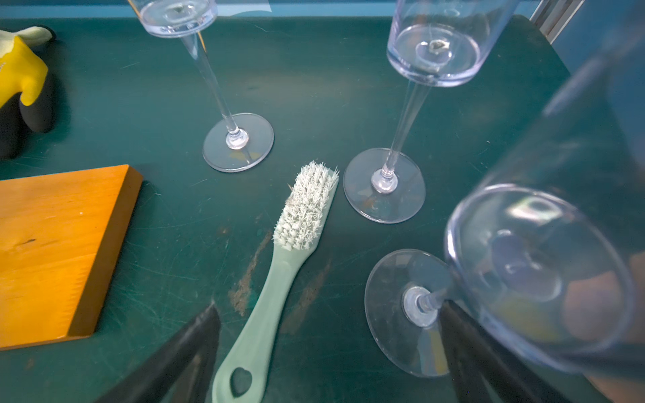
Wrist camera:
- Which sits closer to the camera, the point at x=88, y=16 or the point at x=511, y=93, in this frame?
- the point at x=511, y=93
- The point at x=66, y=55: how much farther than the point at x=231, y=83 in centimeters?
- about 4.2 cm
- Work out how far the point at x=511, y=82 is from the point at x=379, y=258. Measure in centimeters.
- about 25.5 cm
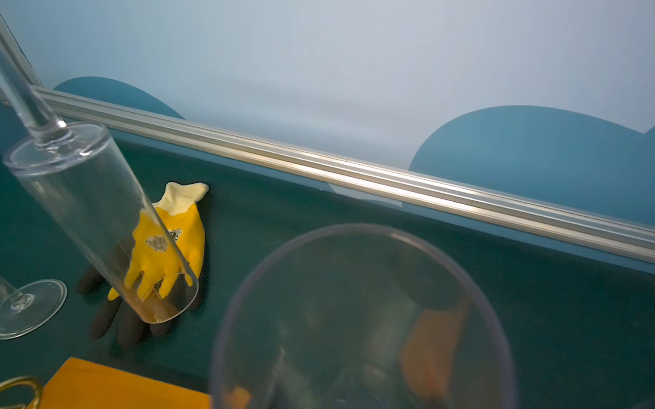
- Which sits closer to the camera, the point at x=78, y=183 or the point at x=39, y=7, in this frame?
- the point at x=78, y=183
- Work out how far the point at x=78, y=183 is from the point at x=642, y=374. Measure in centimeters.
- about 51.3 cm
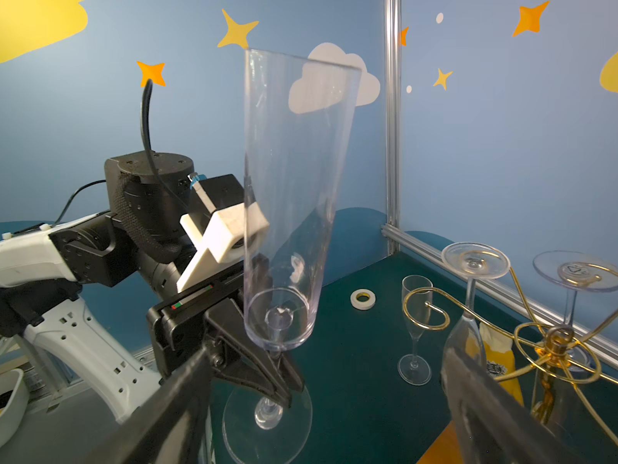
- Which sits closer to the camera, the point at x=159, y=217 or the point at x=93, y=34, in this frame?
- the point at x=159, y=217
- Work out how far the point at x=101, y=17 is from the point at x=210, y=82. Measure in centimeters.
- about 20.9 cm
